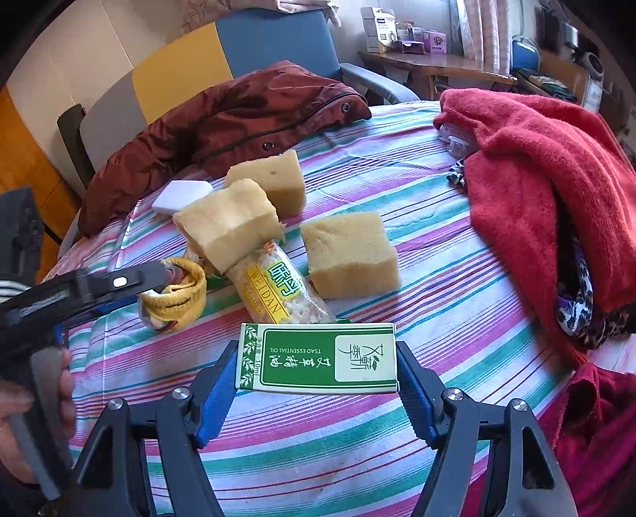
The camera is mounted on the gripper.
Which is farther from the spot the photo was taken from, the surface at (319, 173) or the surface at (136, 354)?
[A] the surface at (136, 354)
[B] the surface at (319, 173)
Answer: B
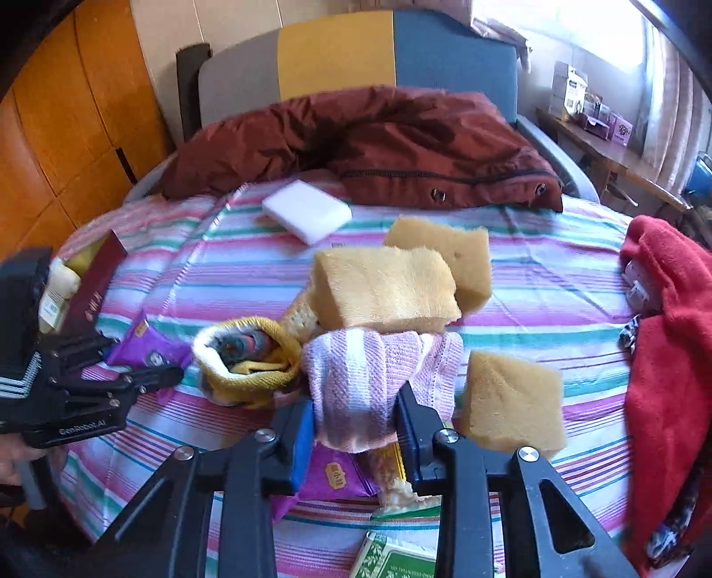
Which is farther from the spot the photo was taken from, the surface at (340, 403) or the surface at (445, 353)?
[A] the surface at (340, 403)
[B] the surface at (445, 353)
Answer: B
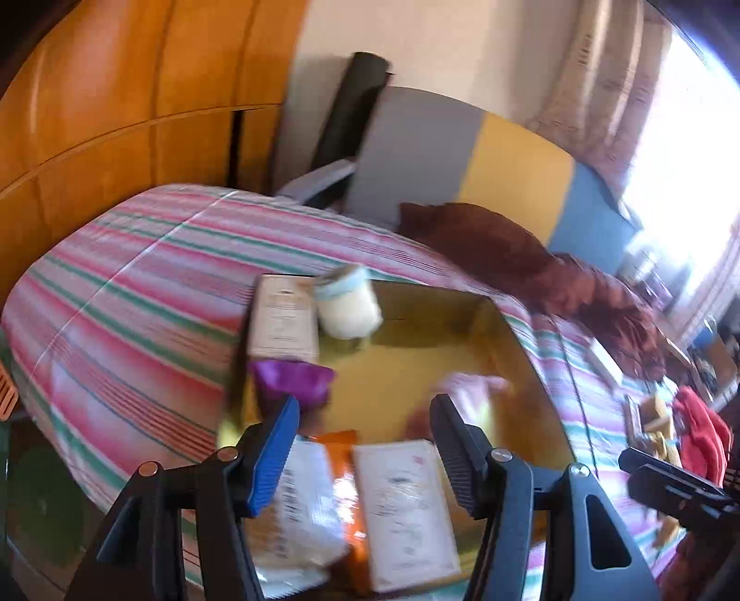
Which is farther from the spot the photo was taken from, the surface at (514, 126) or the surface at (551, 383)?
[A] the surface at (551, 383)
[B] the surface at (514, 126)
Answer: B
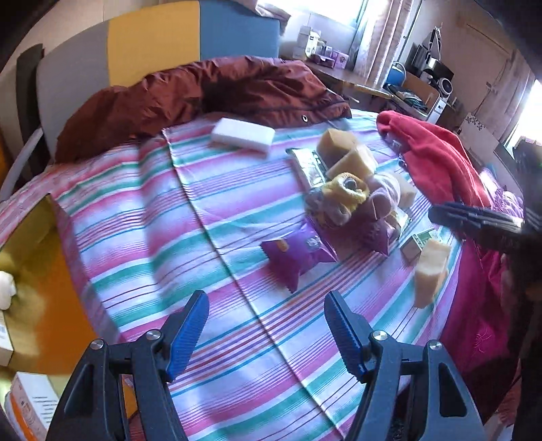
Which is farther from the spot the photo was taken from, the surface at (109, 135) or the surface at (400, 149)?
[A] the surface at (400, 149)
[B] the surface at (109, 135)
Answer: A
